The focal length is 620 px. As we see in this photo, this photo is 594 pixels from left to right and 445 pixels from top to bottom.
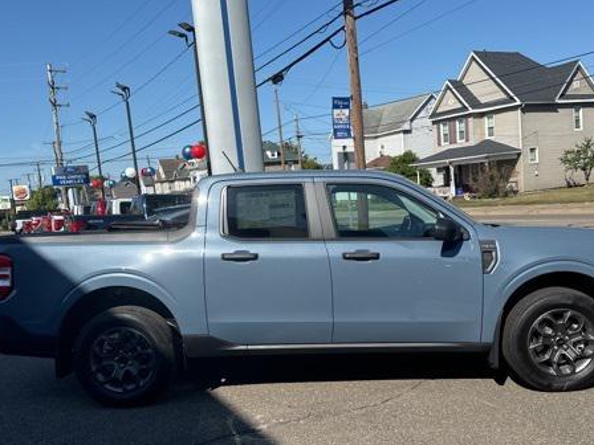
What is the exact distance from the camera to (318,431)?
4240 millimetres

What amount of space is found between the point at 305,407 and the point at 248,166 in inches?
377

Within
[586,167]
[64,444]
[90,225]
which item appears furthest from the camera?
[586,167]

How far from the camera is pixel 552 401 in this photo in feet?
14.9

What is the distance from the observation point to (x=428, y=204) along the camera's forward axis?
15.9ft

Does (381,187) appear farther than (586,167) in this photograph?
No

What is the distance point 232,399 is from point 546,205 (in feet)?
84.2

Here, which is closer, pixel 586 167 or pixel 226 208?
pixel 226 208

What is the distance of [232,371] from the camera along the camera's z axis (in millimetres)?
5778

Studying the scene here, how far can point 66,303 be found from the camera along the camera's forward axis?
4861 mm

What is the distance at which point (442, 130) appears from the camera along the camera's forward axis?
1856 inches

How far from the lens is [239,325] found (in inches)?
189

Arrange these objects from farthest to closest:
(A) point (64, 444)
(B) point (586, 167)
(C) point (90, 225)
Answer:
1. (B) point (586, 167)
2. (C) point (90, 225)
3. (A) point (64, 444)

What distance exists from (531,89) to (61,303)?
4127 cm

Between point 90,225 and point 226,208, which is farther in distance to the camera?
point 90,225

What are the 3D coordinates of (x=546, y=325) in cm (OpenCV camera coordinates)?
(191, 79, 468)

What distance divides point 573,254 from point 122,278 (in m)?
3.46

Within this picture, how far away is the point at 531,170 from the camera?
40931 millimetres

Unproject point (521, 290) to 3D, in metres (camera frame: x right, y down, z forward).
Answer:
(1.75, 0.53, 4.77)

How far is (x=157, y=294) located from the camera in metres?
4.81

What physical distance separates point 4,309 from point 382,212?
3.09 meters

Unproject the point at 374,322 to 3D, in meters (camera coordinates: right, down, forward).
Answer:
(0.60, 0.77, 4.71)

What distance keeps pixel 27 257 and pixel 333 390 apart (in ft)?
8.75
